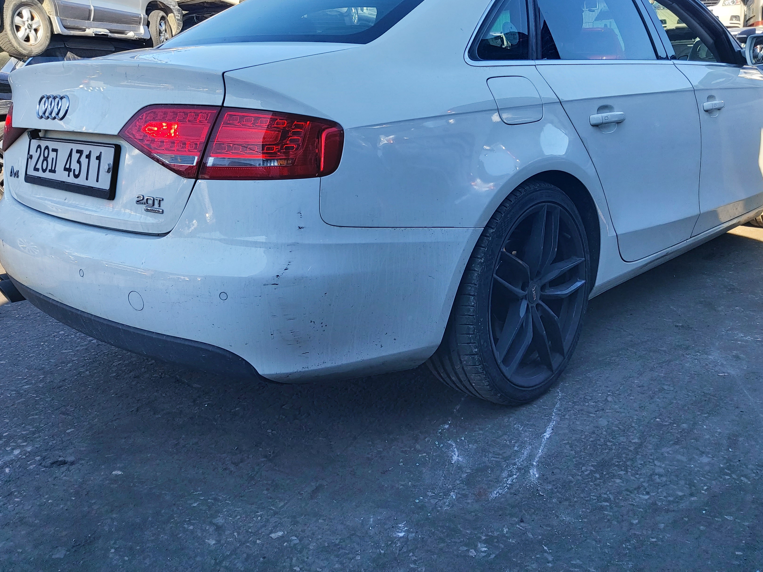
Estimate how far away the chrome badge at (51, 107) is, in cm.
174.9
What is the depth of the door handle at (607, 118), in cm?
202.9
